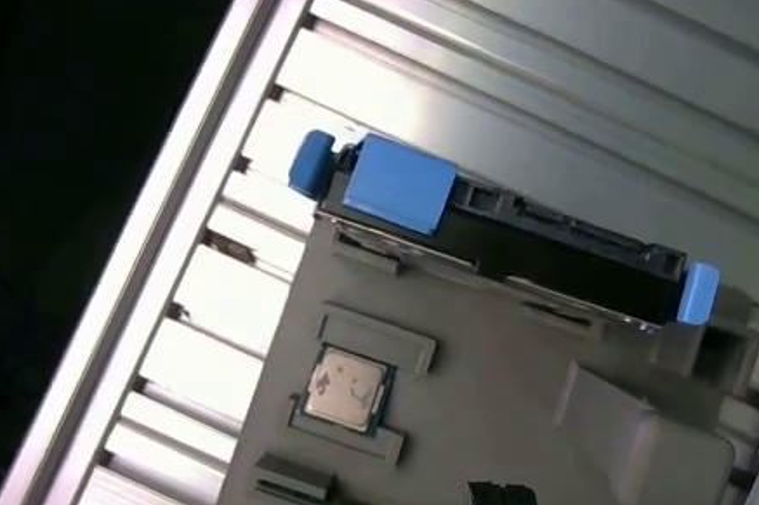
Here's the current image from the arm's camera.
What width must the gripper clear to close on the processor chip seen at (349, 386)?
(A) 34 millimeters
(B) 71 millimeters
(C) 24 millimeters
(D) 49 millimeters
(A)
If I drew a straight line from the grey fixture tray seen at (473, 417) to the disk seen at (568, 252), how long would it be?
(A) 282 millimeters
(B) 167 millimeters
(B)
